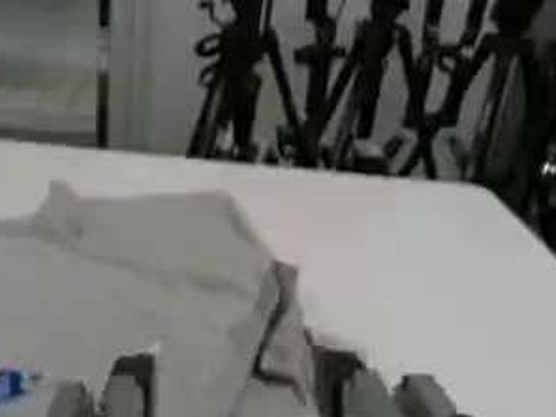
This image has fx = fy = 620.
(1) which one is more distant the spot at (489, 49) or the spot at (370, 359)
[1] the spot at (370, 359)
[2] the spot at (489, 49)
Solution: 2
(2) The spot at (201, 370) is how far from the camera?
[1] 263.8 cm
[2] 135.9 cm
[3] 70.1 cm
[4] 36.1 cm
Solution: 4
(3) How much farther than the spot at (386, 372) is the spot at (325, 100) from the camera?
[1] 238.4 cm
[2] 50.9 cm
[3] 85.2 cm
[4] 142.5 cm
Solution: 3
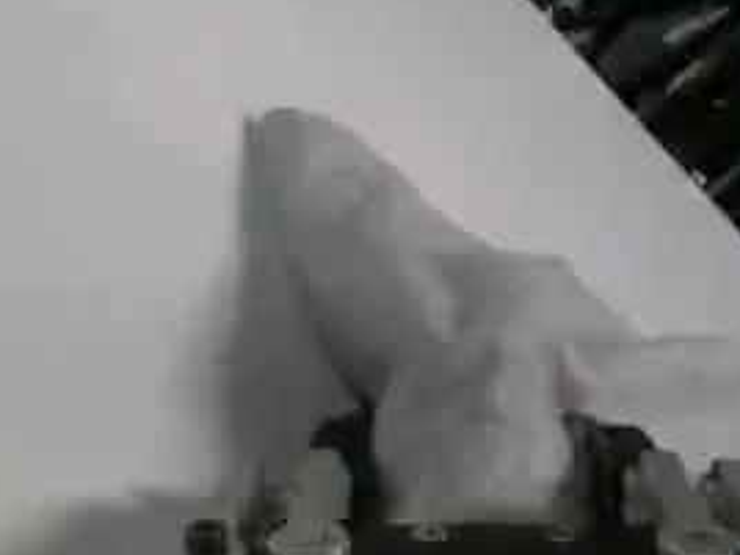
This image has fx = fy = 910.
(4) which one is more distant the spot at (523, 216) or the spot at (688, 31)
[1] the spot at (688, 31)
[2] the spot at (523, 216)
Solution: 1
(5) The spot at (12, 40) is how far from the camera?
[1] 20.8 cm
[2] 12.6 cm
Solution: 1
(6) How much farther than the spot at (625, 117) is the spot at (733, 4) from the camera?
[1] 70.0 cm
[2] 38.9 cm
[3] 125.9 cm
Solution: 1
